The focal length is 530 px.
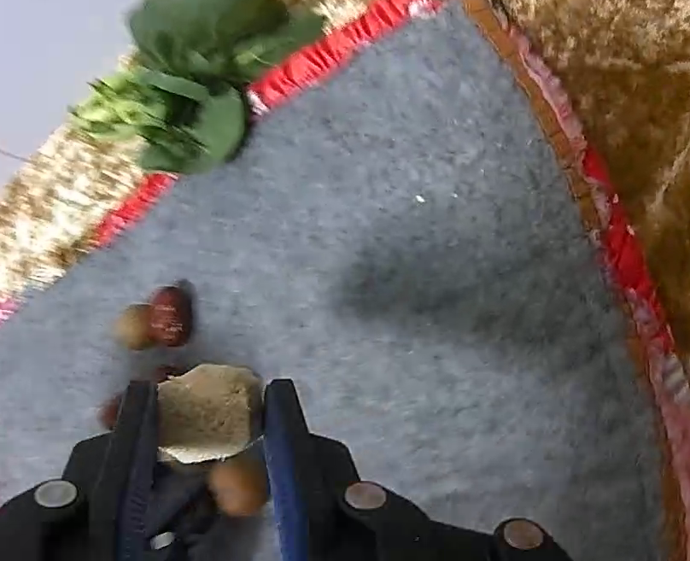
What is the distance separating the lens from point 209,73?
0.226 metres

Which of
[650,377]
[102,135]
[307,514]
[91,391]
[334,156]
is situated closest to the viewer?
[307,514]

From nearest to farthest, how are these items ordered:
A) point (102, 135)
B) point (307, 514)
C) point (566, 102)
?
point (307, 514) → point (566, 102) → point (102, 135)

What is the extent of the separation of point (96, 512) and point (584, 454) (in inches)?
5.17

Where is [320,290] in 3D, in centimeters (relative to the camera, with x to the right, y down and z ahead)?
(-0.9, 0.4, 20.1)

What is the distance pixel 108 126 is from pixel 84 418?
7.19 inches

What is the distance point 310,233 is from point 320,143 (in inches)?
1.42

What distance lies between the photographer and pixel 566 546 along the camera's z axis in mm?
134

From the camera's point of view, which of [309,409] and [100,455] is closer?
[100,455]

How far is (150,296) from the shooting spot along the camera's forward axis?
250 millimetres

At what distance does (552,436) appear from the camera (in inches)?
5.77

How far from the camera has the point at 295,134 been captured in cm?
20.9

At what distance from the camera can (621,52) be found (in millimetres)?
152

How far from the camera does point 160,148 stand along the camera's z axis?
8.97 inches

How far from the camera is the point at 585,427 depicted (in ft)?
0.463

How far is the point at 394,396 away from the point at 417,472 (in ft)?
0.090

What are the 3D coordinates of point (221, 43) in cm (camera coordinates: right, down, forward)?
(-5.2, -10.8, 21.8)

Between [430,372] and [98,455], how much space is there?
0.115 meters

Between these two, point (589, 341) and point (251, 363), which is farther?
point (251, 363)

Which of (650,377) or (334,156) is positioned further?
(334,156)

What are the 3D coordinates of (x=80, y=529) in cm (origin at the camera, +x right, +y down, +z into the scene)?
(-3.7, 3.8, 6.5)

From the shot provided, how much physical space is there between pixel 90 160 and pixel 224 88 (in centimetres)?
14.3

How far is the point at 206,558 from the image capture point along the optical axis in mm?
202
